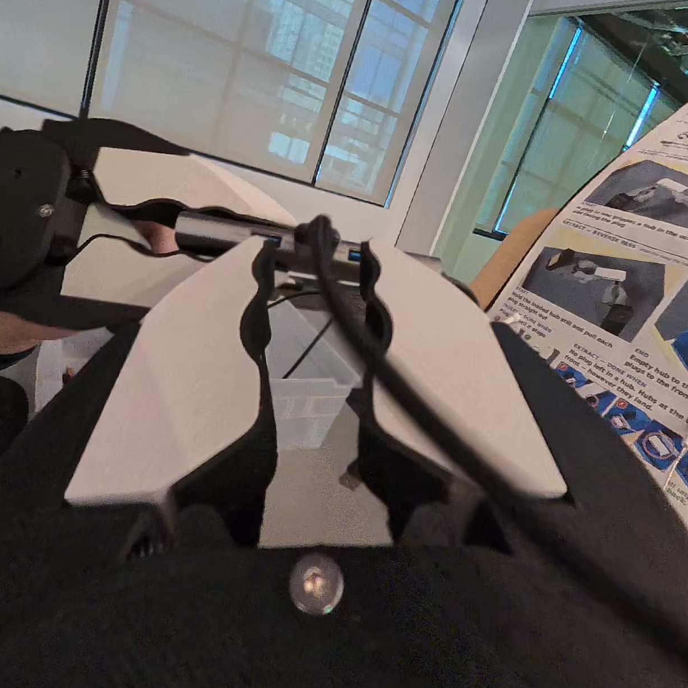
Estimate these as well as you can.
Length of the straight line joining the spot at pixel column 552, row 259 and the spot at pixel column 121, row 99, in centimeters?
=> 271.5
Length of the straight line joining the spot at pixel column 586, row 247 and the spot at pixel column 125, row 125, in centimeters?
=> 45.4
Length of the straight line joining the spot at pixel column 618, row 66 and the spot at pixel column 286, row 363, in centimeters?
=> 530.9
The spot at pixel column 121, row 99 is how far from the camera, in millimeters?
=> 2333
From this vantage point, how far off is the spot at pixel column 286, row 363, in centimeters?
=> 62.1
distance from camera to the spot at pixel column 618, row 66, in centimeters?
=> 419.5
